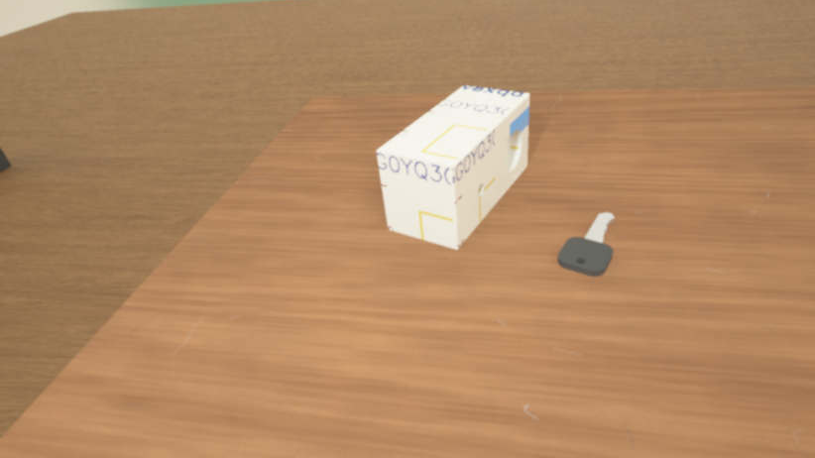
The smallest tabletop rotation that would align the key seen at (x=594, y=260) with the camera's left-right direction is 56°.
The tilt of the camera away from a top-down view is 55°.
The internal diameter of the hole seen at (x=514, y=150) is 2.3 centimeters.
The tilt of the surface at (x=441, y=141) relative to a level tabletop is 0°.
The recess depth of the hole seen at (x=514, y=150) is 0.7 centimeters.
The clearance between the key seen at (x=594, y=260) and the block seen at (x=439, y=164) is 4.6 centimeters.
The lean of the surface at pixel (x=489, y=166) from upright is 0°.
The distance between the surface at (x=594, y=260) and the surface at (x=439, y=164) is 8.2 centimeters.
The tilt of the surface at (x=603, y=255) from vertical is 90°.
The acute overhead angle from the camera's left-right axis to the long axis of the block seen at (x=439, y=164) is 57°.
